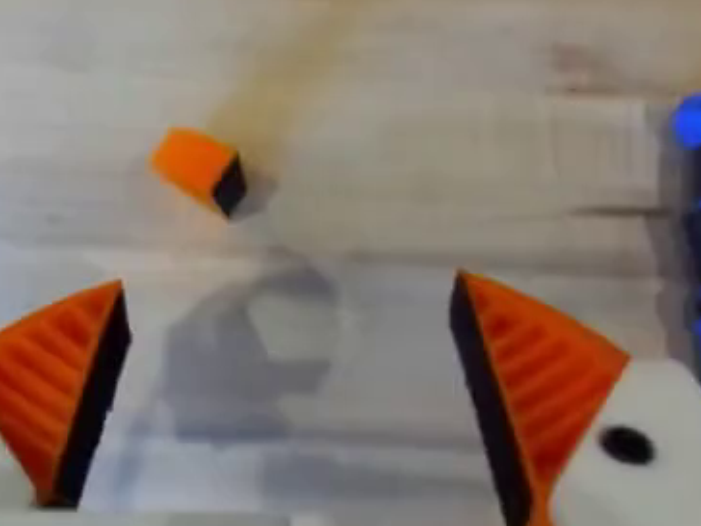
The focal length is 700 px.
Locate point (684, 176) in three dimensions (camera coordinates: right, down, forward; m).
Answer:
(0.164, -0.043, 0.368)

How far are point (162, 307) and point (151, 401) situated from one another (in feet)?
0.150

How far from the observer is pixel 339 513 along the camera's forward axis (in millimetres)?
338

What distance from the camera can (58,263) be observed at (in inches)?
13.06

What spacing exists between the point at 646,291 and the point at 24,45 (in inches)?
13.07

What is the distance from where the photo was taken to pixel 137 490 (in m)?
0.328

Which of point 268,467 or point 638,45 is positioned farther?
point 638,45

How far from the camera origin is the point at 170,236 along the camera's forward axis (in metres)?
0.338

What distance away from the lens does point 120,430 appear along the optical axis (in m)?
0.329

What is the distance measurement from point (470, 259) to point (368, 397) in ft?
0.276

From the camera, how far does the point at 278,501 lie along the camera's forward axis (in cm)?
33.5

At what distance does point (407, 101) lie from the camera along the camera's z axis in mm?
357

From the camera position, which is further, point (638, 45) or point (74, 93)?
point (638, 45)

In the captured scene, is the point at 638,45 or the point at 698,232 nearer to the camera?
the point at 698,232

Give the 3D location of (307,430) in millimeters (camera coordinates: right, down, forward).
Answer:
(-21, 81, 339)

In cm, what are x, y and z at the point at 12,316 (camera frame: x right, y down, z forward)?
(-16.4, 2.6, 32.7)

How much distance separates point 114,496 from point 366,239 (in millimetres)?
173

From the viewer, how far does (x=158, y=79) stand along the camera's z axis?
344 mm

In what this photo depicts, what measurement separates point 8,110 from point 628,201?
1.021 feet

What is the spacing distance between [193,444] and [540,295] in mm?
183

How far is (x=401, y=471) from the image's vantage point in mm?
342
